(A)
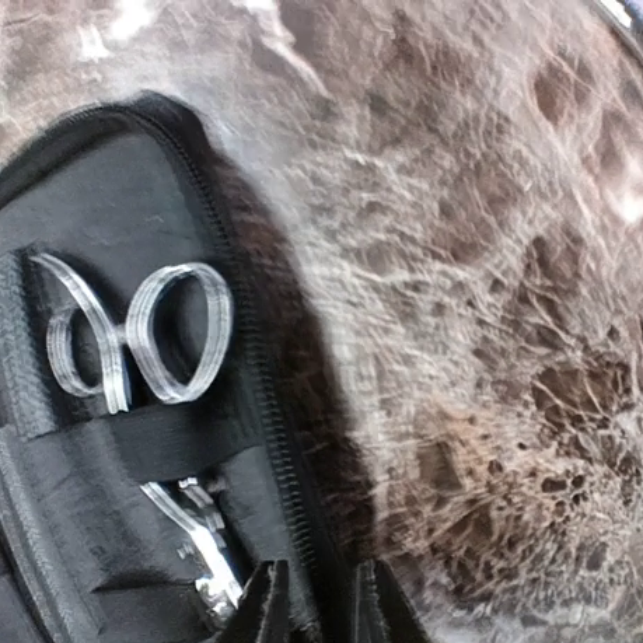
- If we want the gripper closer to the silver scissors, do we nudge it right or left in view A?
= left
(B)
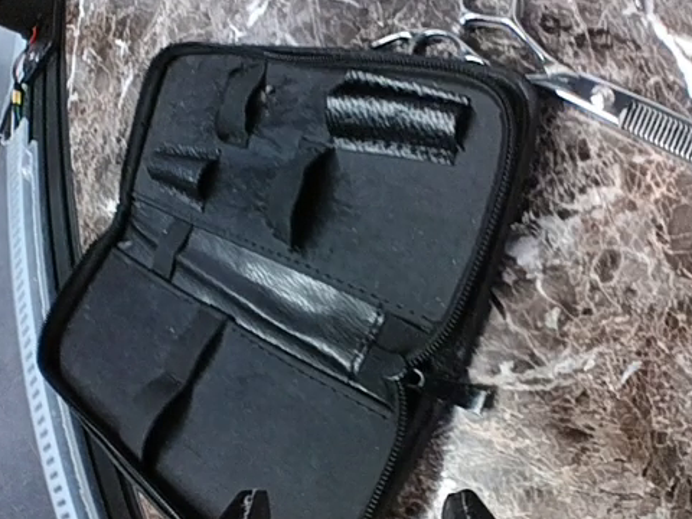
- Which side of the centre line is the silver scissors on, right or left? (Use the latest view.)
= right
